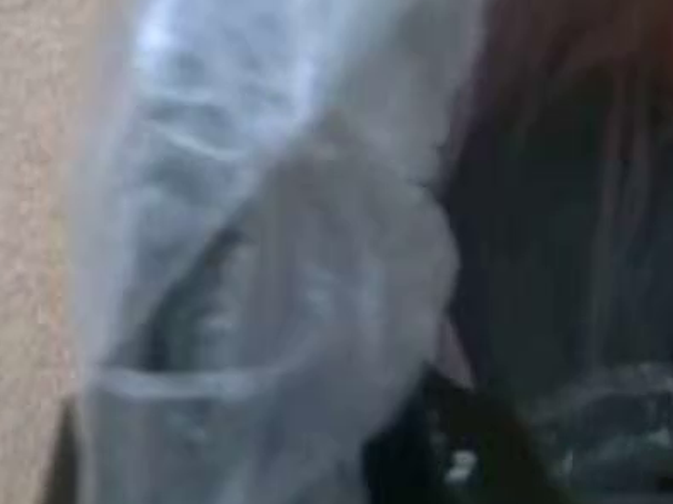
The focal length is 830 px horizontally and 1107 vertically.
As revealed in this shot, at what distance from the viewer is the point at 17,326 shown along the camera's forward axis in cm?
30.0

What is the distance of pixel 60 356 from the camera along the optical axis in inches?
11.88

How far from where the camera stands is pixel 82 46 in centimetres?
31.3

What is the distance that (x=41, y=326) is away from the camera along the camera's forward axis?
302 millimetres

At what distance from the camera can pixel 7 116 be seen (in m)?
0.307
